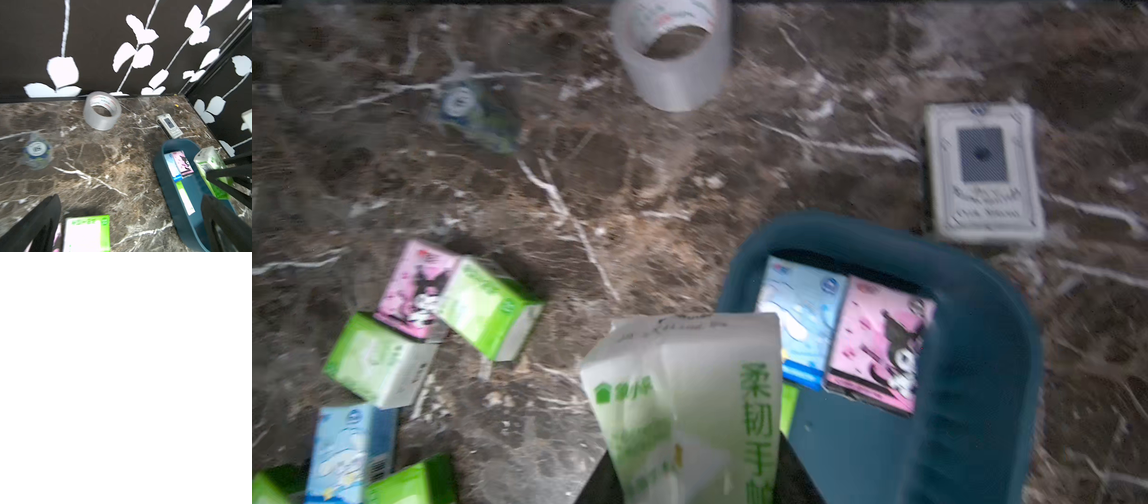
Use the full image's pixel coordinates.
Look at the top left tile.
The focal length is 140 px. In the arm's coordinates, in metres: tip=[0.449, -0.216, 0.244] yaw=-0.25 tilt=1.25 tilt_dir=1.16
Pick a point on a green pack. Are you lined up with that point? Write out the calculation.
Green pack: at (87, 233)
Going straight down, the gripper lands at: (79, 237)
Gap right in the image ≈ 0.011 m
Gap up in the image ≈ 0.005 m
Image right, in the arm's axes = (cos(yaw), sin(yaw)) = (cos(-0.25), sin(-0.25)) = (0.969, -0.247)
Image up, in the arm's axes = (-sin(yaw), cos(yaw)) = (0.247, 0.969)
Move = gap right × image right + gap up × image up = 0.011 × (0.969, -0.247) + 0.005 × (0.247, 0.969) = (0.012, 0.002) m
Target = tip + move = (0.449, -0.216) + (0.012, 0.002) = (0.461, -0.214) m
Length of the move = √(0.012² + 0.002²) = 0.012 m
Lined up (within 0.02 m)? 0.012 < 0.02, so yes
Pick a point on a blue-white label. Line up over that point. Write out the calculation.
Blue-white label: at (36, 150)
Going straight down, the gripper lands at: (79, 237)
Gap right in the image ≈ -0.107 m
Gap up in the image ≈ 0.107 m
Image right, in the arm's axes = (cos(yaw), sin(yaw)) = (cos(-0.25), sin(-0.25)) = (0.969, -0.247)
Image up, in the arm's axes = (-sin(yaw), cos(yaw)) = (0.247, 0.969)
Move = gap right × image right + gap up × image up = -0.107 × (0.969, -0.247) + 0.107 × (0.247, 0.969) = (-0.077, 0.130) m
Target = tip + move = (0.449, -0.216) + (-0.077, 0.130) = (0.372, -0.086) m
Length of the move = √((-0.077)² + 0.130²) = 0.151 m
Lined up before the move (within 0.02 m)? 0.151 ≥ 0.02, so no
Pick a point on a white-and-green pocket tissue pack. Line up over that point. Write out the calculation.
White-and-green pocket tissue pack: at (209, 161)
Going straight down, the gripper lands at: (79, 237)
Gap right in the image ≈ 0.164 m
Gap up in the image ≈ 0.088 m
Image right, in the arm's axes = (cos(yaw), sin(yaw)) = (cos(-0.25), sin(-0.25)) = (0.969, -0.247)
Image up, in the arm's axes = (-sin(yaw), cos(yaw)) = (0.247, 0.969)
Move = gap right × image right + gap up × image up = 0.164 × (0.969, -0.247) + 0.088 × (0.247, 0.969) = (0.181, 0.045) m
Target = tip + move = (0.449, -0.216) + (0.181, 0.045) = (0.630, -0.171) m
Length of the move = √(0.181² + 0.045²) = 0.187 m
Lined up before the move (within 0.02 m)? 0.187 ≥ 0.02, so no
